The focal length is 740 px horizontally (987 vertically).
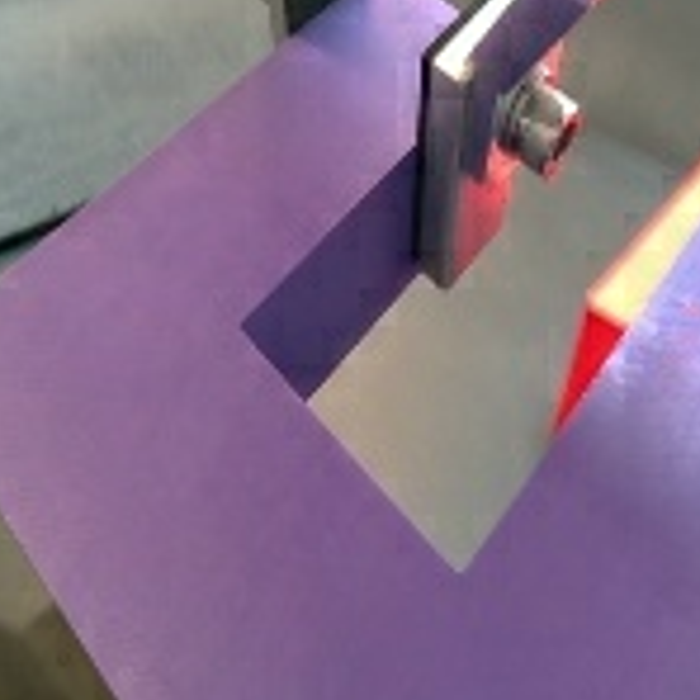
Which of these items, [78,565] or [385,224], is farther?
[385,224]

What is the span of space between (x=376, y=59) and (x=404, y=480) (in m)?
0.148

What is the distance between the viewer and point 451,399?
0.995 feet

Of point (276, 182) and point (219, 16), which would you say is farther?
point (219, 16)

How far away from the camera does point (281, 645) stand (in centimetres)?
9.3

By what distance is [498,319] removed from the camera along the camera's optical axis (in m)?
0.353

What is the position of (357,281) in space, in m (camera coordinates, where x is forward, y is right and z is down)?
(0.138, 0.001, -0.010)

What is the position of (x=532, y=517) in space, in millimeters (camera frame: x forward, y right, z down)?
(101, 25, 17)

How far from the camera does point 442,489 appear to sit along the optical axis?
0.267 metres

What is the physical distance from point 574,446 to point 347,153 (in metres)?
0.055

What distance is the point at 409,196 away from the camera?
5.48 inches

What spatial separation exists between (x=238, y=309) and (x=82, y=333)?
24 millimetres

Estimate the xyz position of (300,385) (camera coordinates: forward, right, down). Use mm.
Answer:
(140, -9, 5)

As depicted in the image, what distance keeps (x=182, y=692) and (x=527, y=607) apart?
0.044 meters

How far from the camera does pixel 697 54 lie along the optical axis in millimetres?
498

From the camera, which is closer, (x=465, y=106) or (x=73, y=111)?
(x=465, y=106)

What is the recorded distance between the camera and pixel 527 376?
323 millimetres

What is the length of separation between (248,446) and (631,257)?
223 millimetres

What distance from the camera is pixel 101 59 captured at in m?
0.370

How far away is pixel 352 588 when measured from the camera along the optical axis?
3.80 inches

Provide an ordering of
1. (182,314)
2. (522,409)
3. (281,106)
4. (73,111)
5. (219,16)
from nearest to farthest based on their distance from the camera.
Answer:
(182,314) < (281,106) < (522,409) < (73,111) < (219,16)

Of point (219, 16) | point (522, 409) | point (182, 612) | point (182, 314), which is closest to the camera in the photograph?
point (182, 612)

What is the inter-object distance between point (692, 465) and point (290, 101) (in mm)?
82
